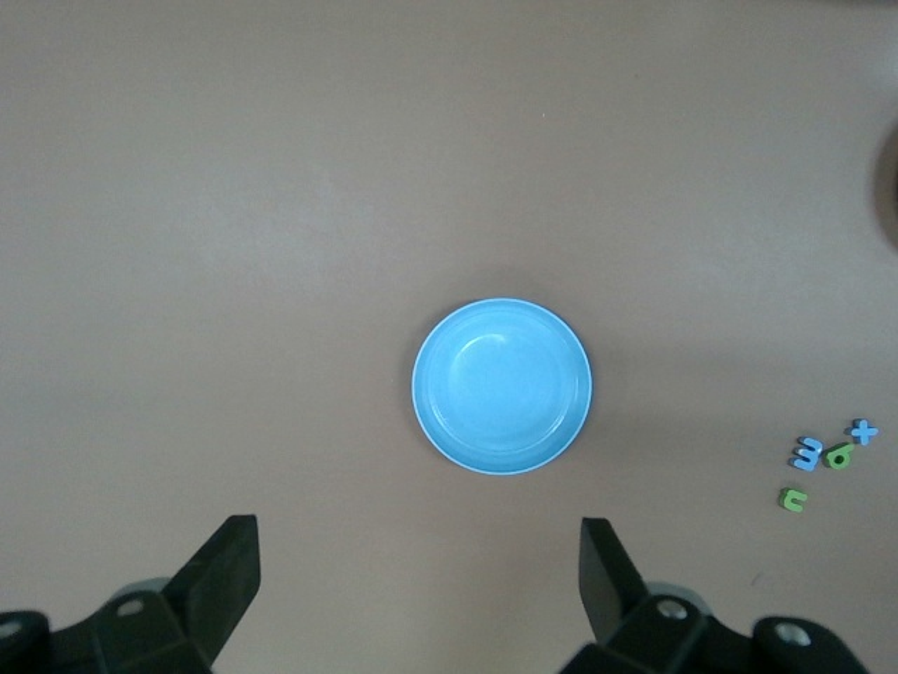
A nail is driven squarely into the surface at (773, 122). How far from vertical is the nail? 0°
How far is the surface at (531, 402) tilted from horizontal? 1°
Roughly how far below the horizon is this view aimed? 85°
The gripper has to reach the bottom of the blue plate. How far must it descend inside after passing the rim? 0.8 inches
